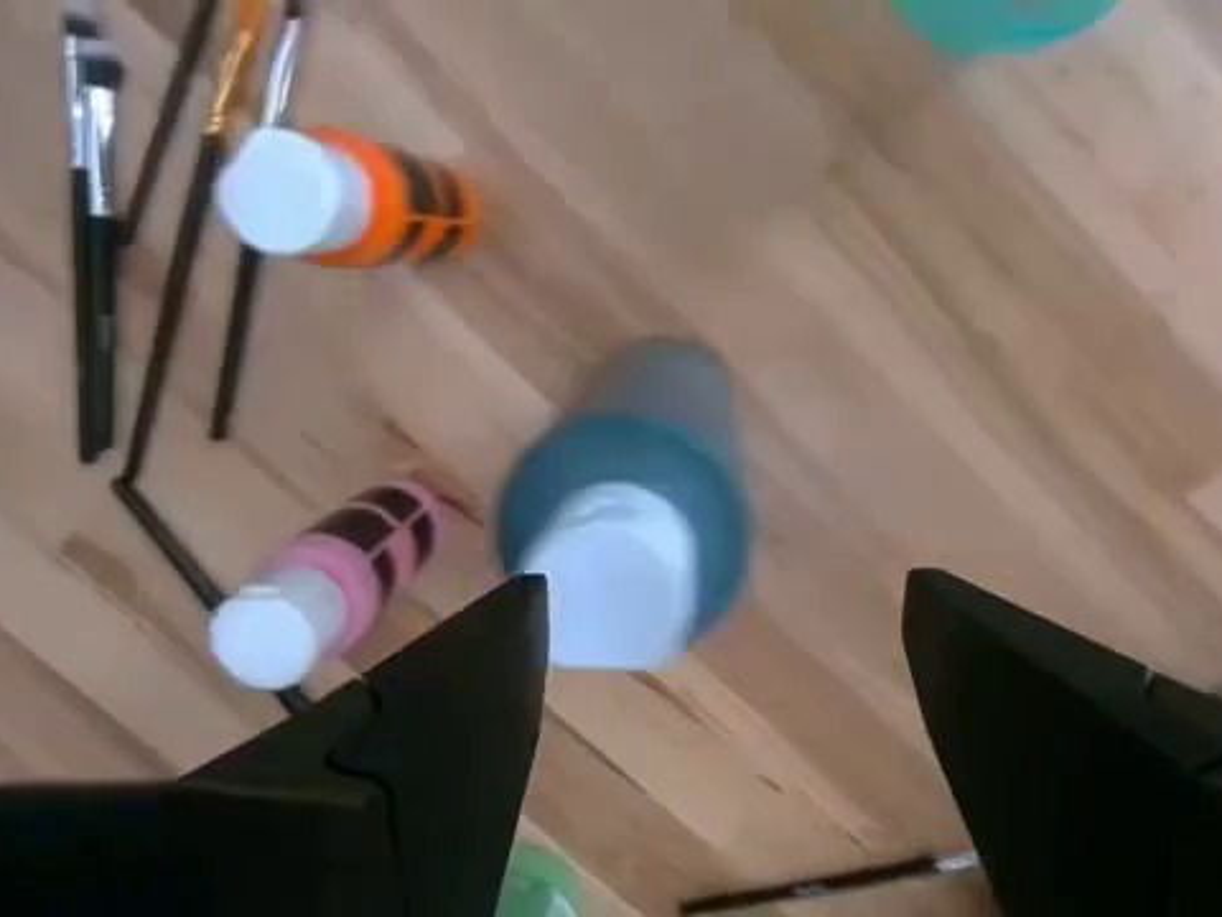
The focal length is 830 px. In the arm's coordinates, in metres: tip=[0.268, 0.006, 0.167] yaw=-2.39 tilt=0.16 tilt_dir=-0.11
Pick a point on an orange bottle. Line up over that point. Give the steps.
Orange bottle: pixel (329, 194)
Where the gripper would land: (749, 391)
Gap right in the picture ≈ -0.092 m
Gap up in the picture ≈ 0.056 m
Picture right, in the arm's axes = (cos(yaw), sin(yaw)) = (cos(-2.39), sin(-2.39)) = (-0.731, -0.683)
Picture up, in the arm's axes = (-sin(yaw), cos(yaw)) = (0.683, -0.731)
Move = gap right × picture right + gap up × picture up = -0.092 × (-0.731, -0.683) + 0.056 × (0.683, -0.731) = (0.105, 0.022) m
New position = tip + move = (0.268, 0.006) + (0.105, 0.022) = (0.373, 0.028) m
Length of the move = √(0.105² + 0.022²) = 0.107 m
Lined up already (within 0.02 m)? 0.107 ≥ 0.02, so no
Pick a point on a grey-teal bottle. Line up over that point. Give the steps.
Grey-teal bottle: pixel (635, 520)
Where the gripper would land: (749, 391)
Gap right in the picture ≈ -0.017 m
Gap up in the picture ≈ 0.004 m
Picture right, in the arm's axes = (cos(yaw), sin(yaw)) = (cos(-2.39), sin(-2.39)) = (-0.731, -0.683)
Picture up, in the arm's axes = (-sin(yaw), cos(yaw)) = (0.683, -0.731)
Move = gap right × picture right + gap up × picture up = -0.017 × (-0.731, -0.683) + 0.004 × (0.683, -0.731) = (0.015, 0.009) m
New position = tip + move = (0.268, 0.006) + (0.015, 0.009) = (0.283, 0.015) m
Length of the move = √(0.015² + 0.009²) = 0.017 m
Lined up already (within 0.02 m)? 0.017 < 0.02, so yes
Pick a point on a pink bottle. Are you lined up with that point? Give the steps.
Pink bottle: pixel (319, 592)
Where the gripper would land: (749, 391)
Gap right in the picture ≈ -0.110 m
Gap up in the picture ≈ -0.041 m
Picture right, in the arm's axes = (cos(yaw), sin(yaw)) = (cos(-2.39), sin(-2.39)) = (-0.731, -0.683)
Picture up, in the arm's axes = (-sin(yaw), cos(yaw)) = (0.683, -0.731)
Move = gap right × picture right + gap up × picture up = -0.110 × (-0.731, -0.683) + (-0.041) × (0.683, -0.731) = (0.052, 0.105) m
New position = tip + move = (0.268, 0.006) + (0.052, 0.105) = (0.320, 0.111) m
Length of the move = √(0.052² + 0.105²) = 0.117 m
Lined up (within 0.02 m)? 0.117 ≥ 0.02, so no
